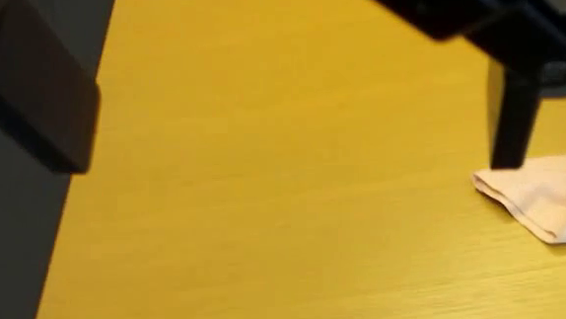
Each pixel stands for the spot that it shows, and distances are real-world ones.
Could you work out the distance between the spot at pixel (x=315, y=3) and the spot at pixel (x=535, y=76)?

27.2 inches

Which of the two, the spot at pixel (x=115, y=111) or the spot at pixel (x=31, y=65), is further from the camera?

the spot at pixel (x=115, y=111)

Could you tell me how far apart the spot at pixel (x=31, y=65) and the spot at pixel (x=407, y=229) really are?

18.3 inches

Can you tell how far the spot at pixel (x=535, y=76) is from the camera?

4.4 inches

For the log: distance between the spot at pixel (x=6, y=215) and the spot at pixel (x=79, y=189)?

45.6 inches

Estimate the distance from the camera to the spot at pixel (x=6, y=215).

70.4 inches

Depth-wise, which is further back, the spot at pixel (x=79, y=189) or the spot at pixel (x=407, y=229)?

the spot at pixel (x=79, y=189)

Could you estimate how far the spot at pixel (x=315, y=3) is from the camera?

30.9 inches

